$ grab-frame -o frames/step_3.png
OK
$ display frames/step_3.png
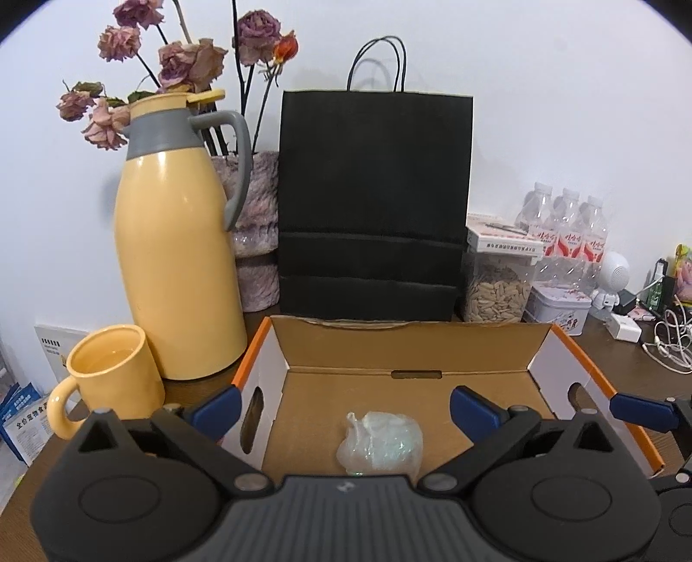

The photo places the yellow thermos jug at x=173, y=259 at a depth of 0.281 m.
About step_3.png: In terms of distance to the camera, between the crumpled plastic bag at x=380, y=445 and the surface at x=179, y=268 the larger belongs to the surface at x=179, y=268.
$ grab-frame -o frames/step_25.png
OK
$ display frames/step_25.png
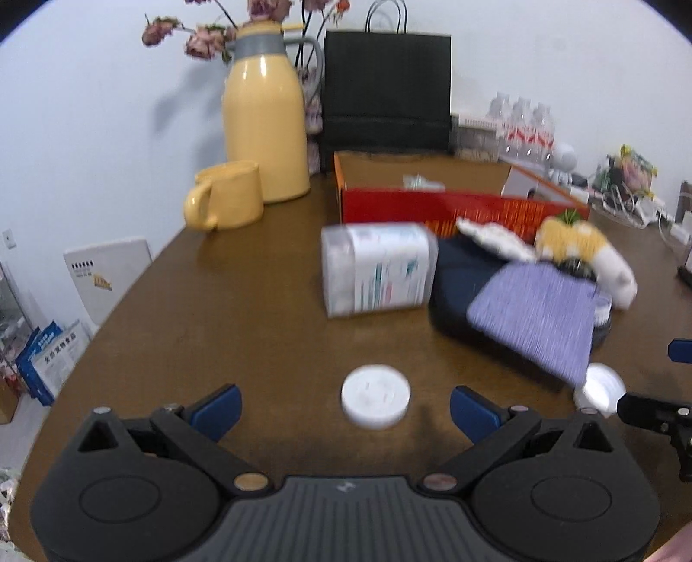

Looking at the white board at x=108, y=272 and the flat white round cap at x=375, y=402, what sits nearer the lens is the flat white round cap.
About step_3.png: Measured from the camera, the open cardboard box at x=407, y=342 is 0.339 m away.
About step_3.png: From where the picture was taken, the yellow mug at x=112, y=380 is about 0.230 m away.
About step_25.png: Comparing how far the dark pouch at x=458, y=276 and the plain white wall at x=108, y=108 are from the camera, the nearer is the dark pouch.
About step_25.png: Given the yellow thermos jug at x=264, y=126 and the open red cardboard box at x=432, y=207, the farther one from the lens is the yellow thermos jug.
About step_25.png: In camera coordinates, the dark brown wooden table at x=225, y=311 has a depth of 0.267 m.
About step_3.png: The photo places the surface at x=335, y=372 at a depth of 0.357 m.
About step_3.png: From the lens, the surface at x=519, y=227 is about 0.487 m away.
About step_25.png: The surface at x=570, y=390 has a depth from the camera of 0.186 m.
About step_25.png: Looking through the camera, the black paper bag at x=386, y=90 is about 0.525 m away.
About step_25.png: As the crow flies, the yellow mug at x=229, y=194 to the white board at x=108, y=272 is 0.807 m.
